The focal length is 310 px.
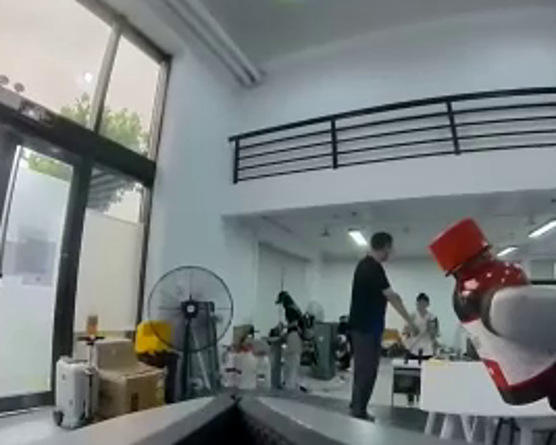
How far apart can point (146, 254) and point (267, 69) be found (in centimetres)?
361.2

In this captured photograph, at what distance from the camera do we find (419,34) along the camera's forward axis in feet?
13.539

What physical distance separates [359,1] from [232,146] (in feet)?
10.031

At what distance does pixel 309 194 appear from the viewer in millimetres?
4158

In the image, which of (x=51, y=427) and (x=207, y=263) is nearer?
(x=51, y=427)

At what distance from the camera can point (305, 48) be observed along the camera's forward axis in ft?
15.749

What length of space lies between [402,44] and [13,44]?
4.759 metres

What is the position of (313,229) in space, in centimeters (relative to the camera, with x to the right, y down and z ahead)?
(63.3, 12.7, 562.6)

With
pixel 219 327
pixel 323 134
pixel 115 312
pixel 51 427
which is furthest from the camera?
pixel 323 134

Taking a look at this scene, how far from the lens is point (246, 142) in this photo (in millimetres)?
4815

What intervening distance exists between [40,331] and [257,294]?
3.514 metres

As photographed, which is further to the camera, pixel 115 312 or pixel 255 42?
pixel 255 42

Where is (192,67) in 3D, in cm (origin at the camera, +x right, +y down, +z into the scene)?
(-115.7, -222.0, 412.7)

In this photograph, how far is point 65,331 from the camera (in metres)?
2.399

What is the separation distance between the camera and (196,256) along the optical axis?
12.779 ft

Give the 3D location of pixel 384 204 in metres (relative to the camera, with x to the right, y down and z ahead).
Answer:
(1.342, -0.229, 3.948)

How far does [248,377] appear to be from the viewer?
3700 mm

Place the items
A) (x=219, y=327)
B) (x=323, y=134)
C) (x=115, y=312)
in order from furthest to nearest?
(x=323, y=134) > (x=219, y=327) > (x=115, y=312)

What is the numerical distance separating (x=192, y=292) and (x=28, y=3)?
3379 mm

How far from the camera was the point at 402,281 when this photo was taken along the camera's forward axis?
6677mm

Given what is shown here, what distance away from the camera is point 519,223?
424.2cm

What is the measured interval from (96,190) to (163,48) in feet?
7.613
